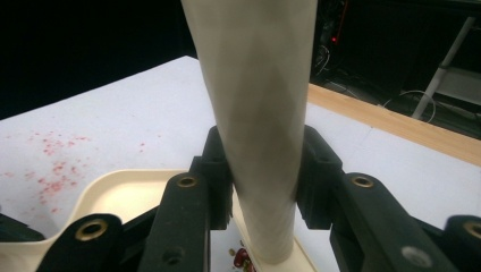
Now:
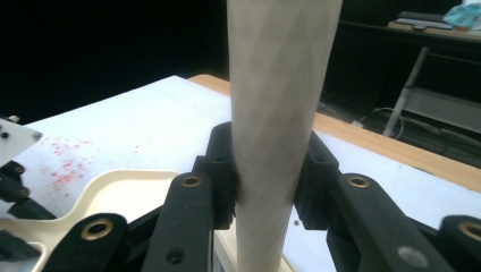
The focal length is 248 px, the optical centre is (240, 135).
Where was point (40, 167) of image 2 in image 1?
[25, 171]
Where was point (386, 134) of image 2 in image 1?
[415, 118]
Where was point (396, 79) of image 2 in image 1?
[429, 59]
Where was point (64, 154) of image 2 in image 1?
[55, 154]
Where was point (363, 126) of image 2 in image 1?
[388, 110]
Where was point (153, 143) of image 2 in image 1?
[162, 139]
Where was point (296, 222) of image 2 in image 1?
hidden
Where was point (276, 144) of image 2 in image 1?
moved
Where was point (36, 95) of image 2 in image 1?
[40, 80]
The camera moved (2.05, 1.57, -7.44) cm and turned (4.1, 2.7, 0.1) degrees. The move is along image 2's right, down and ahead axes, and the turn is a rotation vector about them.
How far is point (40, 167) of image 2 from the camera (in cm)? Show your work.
Match in image 1: (25, 171)
Lens distortion: small
Corrected for the turn = (25, 171) rotated by (-4.1, -2.7, -0.1) degrees = (1, 192)
Disparity in x = 1 − 40 = -39 px
Pixels from centre = 1 − 240 = -239 px
Depth = (focal length × move right − pixels from centre × move ahead) ÷ disparity = (248 × 2.05 − (-239) × (-7.44)) ÷ (-39) = (508.4 − 1778.16) ÷ (-39) = -1269.76 ÷ (-39) = 32.6 cm
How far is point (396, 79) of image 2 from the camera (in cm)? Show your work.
Match in image 1: (429, 59)
Lens distortion: small
Corrected for the turn = (429, 59) rotated by (-4.1, -2.7, -0.1) degrees = (408, 80)
Disparity in x = 408 − 396 = 12 px
Pixels from centre = 408 − 240 = 168 px
Depth = (focal length × move right − pixels from centre × move ahead) ÷ disparity = (248 × 2.05 − 168 × (-7.44)) ÷ 12 = (508.4 − (-1249.92)) ÷ 12 = 1758.32 ÷ 12 = 146.5 cm
